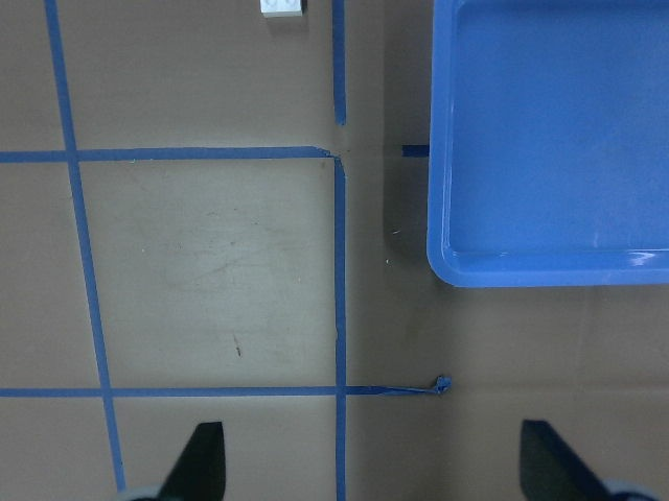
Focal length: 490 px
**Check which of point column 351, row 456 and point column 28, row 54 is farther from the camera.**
point column 351, row 456

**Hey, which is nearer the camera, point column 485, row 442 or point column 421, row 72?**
point column 421, row 72

